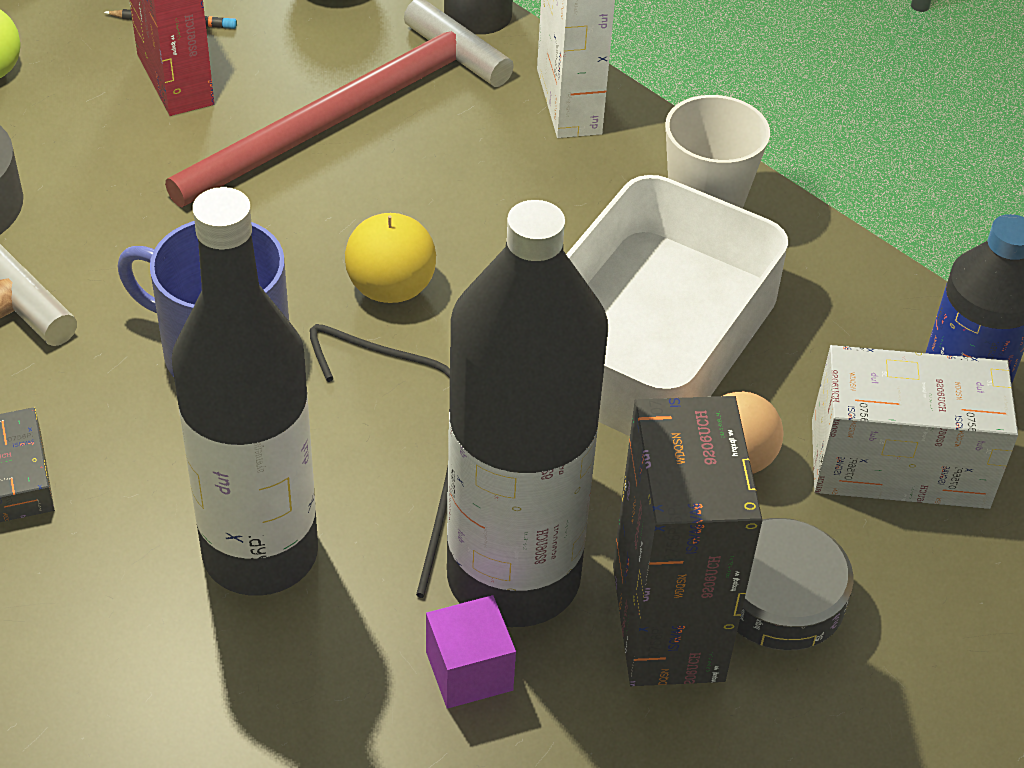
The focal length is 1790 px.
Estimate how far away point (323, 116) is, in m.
1.43
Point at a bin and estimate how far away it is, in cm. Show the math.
Location: (676, 290)
Endpoints: (576, 243), (737, 357)
Size in the image = sqrt((737 - 576)**2 + (357 - 243)**2) = 197 px
True size ~ 14.2 cm
Depth = focal length * true size / size in the image = 1790 * 14.2 / 197 = 129.0 cm
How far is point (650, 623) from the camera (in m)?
1.06
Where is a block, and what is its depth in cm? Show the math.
Location: (470, 651)
Endpoints: (457, 604), (483, 698)
Size in the image = sqrt((483 - 457)**2 + (698 - 604)**2) = 98 px
True size ~ 6.0 cm
Depth = focal length * true size / size in the image = 1790 * 6.0 / 98 = 109.6 cm
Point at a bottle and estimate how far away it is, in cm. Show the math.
Location: (985, 299)
Endpoints: (972, 357), (1016, 215)
Size in the image = sqrt((1016 - 972)**2 + (357 - 215)**2) = 149 px
True size ~ 10.3 cm
Depth = focal length * true size / size in the image = 1790 * 10.3 / 149 = 123.7 cm
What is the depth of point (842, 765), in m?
1.08
